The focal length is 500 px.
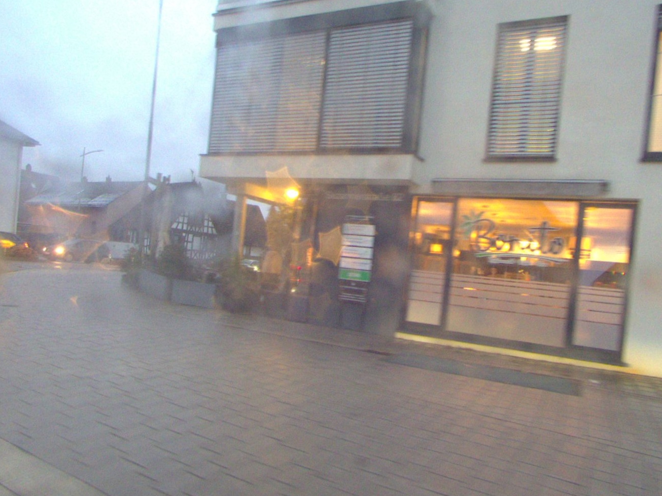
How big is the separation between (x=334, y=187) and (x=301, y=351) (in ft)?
14.0

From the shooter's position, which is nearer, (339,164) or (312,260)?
(339,164)

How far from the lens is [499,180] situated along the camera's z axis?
887 cm

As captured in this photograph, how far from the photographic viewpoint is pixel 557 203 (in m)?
9.01

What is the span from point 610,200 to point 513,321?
8.37ft

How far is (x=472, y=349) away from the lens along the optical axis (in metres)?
9.06

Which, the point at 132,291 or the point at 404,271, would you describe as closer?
the point at 404,271

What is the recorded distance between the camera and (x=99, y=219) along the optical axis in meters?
59.2

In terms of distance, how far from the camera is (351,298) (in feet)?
33.4

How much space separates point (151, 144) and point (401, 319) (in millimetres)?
9228

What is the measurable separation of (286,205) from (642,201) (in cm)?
697

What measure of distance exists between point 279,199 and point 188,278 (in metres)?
2.96

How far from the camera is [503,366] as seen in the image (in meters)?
8.79

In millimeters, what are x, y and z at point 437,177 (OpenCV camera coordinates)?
(2033, -1292, 9593)

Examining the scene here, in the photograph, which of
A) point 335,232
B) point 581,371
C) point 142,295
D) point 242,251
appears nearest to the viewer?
point 581,371

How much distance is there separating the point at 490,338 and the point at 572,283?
1689 mm

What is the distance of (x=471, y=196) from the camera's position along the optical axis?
9.37m

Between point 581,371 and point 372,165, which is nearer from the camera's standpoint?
point 581,371

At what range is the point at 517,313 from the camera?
354 inches

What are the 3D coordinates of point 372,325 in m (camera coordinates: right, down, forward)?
(0.84, 1.50, 9.99)

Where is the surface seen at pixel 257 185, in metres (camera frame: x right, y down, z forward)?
(-1.71, -1.40, 11.87)

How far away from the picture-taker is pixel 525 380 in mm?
6838

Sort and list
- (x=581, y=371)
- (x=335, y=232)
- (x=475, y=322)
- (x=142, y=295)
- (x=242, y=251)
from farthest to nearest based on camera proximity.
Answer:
(x=142, y=295)
(x=242, y=251)
(x=335, y=232)
(x=475, y=322)
(x=581, y=371)
